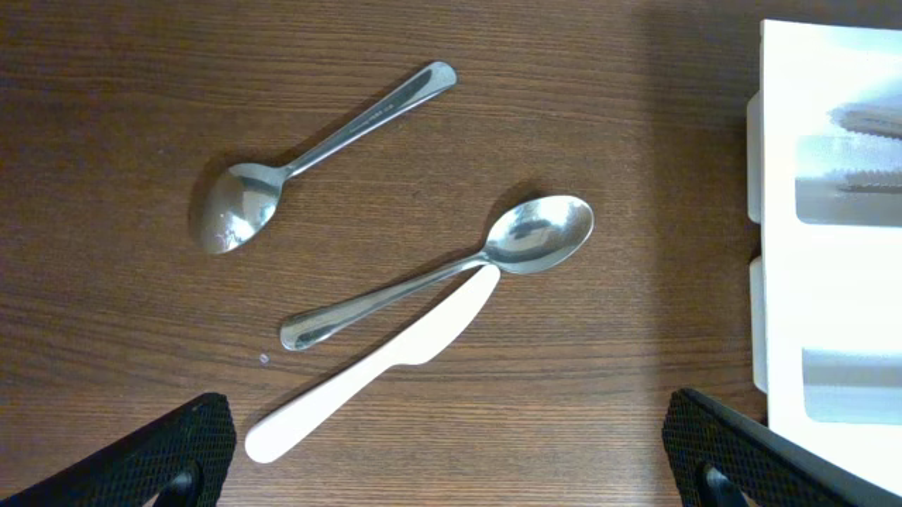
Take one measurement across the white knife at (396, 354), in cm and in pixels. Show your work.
True size ≈ 16.9 cm
Edge pixels: (250, 455), (495, 287)
Size in pixels = √((495 − 250)² + (455 − 287)²) = 297 px
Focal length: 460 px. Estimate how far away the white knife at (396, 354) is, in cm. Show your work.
Distance = focal length × true size / size in pixels = 460 × 16.9 / 297 = 26.2 cm
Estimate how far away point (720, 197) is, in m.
0.292
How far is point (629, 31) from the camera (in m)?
0.301
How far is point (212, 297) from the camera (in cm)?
26.6
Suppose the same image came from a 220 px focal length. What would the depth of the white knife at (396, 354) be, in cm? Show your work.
Distance = focal length × true size / size in pixels = 220 × 16.9 / 297 = 12.5 cm
